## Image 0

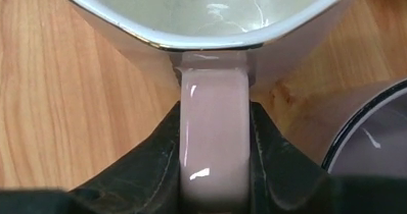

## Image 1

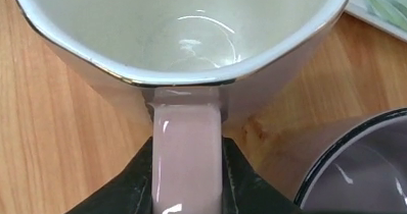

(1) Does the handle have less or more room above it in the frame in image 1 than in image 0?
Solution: more
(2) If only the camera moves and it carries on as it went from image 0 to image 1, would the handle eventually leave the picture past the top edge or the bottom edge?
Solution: the bottom edge
